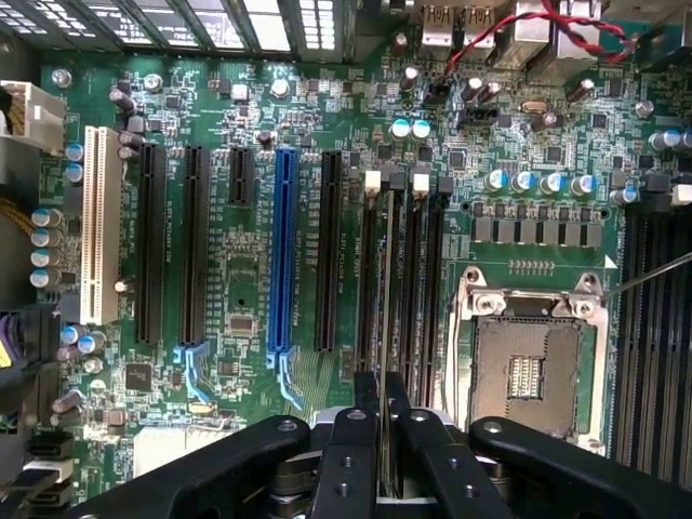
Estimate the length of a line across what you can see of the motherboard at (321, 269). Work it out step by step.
Physical size ~ 26.9 cm
Edge pixels: (37, 277), (620, 262)
Apparent size = sqrt((620 - 37)**2 + (277 - 262)**2) = 583 px
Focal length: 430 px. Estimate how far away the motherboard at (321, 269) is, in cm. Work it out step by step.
Distance = focal length * physical size / apparent size = 430 * 26.9 / 583 = 19.8 cm
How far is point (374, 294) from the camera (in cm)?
19.7
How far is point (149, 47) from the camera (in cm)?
19.0
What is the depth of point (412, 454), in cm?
9.7
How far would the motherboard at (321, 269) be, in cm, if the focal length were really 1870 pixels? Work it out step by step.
Distance = focal length * physical size / apparent size = 1870 * 26.9 / 583 = 86.3 cm
